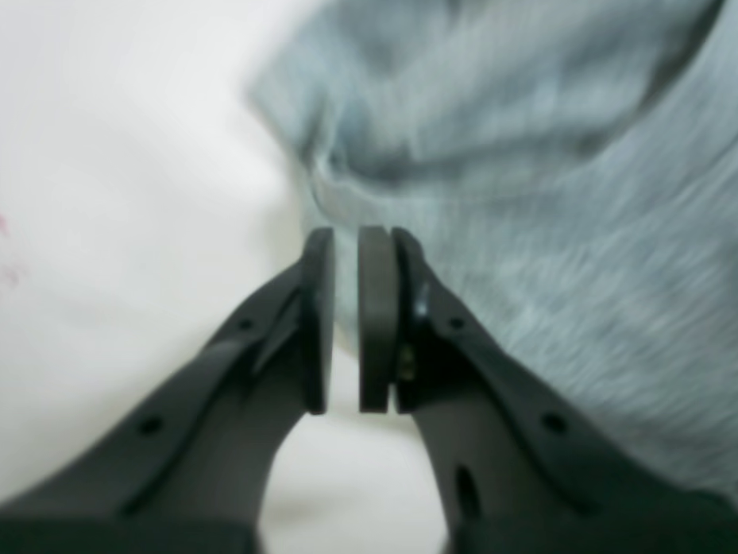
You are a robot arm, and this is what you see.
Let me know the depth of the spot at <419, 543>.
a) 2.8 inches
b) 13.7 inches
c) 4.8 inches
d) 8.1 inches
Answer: d)
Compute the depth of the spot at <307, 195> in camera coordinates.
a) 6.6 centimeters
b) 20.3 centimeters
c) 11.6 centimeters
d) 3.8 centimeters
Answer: b)
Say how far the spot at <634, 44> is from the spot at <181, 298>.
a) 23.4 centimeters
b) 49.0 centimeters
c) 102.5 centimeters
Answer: a)
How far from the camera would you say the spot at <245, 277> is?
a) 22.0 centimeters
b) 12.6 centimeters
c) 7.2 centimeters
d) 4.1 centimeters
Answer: a)
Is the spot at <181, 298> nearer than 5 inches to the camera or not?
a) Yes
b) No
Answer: b)
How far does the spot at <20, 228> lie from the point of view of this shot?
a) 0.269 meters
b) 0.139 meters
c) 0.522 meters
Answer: a)
